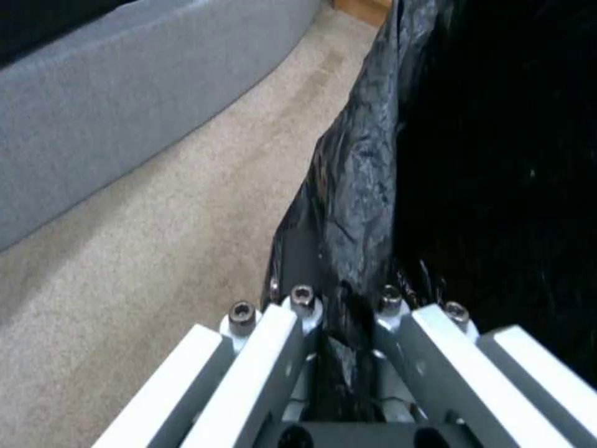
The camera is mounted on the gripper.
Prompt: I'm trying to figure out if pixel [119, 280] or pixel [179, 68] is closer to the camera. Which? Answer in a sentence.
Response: The nearer one is pixel [119, 280].

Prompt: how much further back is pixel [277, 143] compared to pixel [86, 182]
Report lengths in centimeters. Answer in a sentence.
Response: Pixel [277, 143] is farther by 15.3 centimeters.

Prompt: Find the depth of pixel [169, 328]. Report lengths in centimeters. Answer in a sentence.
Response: It's roughly 40.0 centimeters from the lens.

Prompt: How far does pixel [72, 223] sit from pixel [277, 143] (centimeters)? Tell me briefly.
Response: 35.8 centimeters

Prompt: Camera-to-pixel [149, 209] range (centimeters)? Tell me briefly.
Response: Around 48.4 centimeters.

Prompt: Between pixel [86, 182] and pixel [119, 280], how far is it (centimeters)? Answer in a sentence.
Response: It comes to 13.3 centimeters.

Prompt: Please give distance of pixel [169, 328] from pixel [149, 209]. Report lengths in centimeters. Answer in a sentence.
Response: It's about 16.3 centimeters.

